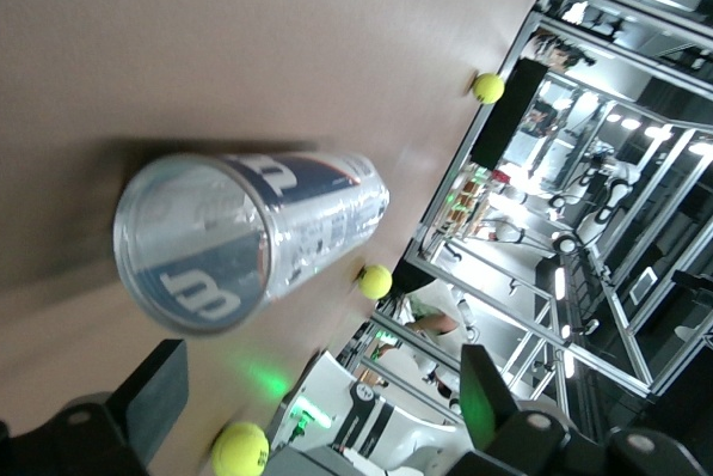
Q: If you read the photo like a line of English text, does the printed tennis ball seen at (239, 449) come before or after the middle?
A: before
Q: Pushing the printed tennis ball leftward: does that bring it nearer the image centre?
A: no
